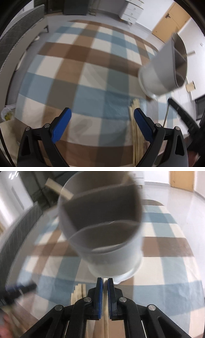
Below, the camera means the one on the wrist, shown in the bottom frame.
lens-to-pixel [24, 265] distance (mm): 286
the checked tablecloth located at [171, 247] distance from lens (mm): 186
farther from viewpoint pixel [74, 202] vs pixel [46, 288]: pixel [46, 288]
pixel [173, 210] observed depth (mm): 813
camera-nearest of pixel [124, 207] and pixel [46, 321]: pixel [46, 321]
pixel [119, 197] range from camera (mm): 107
